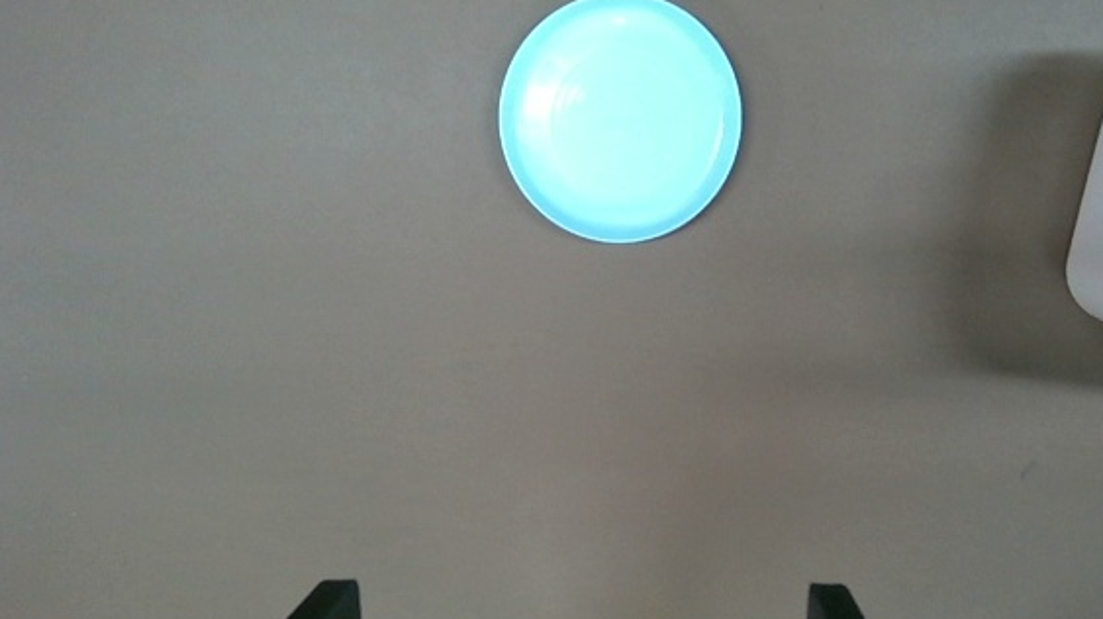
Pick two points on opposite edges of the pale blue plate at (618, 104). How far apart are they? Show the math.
Real span ~ 18.5 cm
Edges: (500, 117), (741, 117)
Apparent span = 741 - 500 = 241 px
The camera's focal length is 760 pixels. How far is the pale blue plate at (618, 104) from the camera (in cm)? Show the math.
Distance from the camera = focal length * real span / apparent span = 760 * 18.5 / 241 = 58.3 cm
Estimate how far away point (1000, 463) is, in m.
0.652
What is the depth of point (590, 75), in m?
0.582
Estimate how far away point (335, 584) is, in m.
0.148
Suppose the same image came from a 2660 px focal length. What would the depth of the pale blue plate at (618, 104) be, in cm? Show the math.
Distance from the camera = focal length * real span / apparent span = 2660 * 18.5 / 241 = 204.2 cm
